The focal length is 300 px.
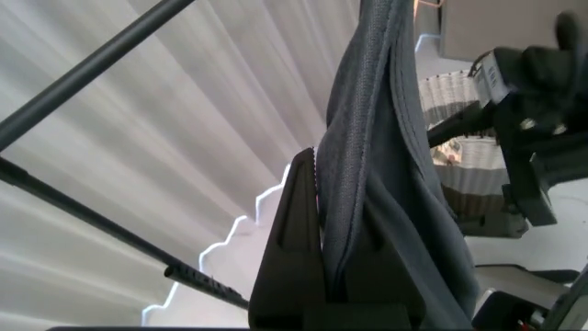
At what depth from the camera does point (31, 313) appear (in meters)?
1.116

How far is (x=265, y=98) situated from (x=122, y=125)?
1.921 feet

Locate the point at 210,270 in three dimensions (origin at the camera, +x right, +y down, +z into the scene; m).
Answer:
(-0.413, 0.523, 1.510)

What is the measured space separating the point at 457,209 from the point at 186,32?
1.188m

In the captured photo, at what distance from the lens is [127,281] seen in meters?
1.337

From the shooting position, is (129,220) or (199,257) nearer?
(129,220)

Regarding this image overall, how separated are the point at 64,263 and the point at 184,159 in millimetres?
590

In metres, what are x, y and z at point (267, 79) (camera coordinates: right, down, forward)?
(-0.108, -0.386, 1.310)

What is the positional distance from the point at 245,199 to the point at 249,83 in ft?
1.965

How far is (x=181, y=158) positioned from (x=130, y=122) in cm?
24.7

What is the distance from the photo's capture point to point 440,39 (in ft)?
5.595

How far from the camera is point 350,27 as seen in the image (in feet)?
4.683

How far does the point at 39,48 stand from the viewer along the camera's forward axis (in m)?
0.815

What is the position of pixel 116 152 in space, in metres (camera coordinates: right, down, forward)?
(-0.639, -0.056, 1.077)

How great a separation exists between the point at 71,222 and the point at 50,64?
0.560 meters

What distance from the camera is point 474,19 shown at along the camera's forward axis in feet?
4.922

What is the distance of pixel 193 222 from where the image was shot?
1.428 meters

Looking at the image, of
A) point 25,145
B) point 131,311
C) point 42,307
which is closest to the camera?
point 25,145

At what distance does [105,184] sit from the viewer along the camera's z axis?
1106 millimetres

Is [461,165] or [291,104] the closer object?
[461,165]

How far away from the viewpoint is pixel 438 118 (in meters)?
1.188

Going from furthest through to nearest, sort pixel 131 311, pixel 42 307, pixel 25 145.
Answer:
pixel 131 311, pixel 42 307, pixel 25 145
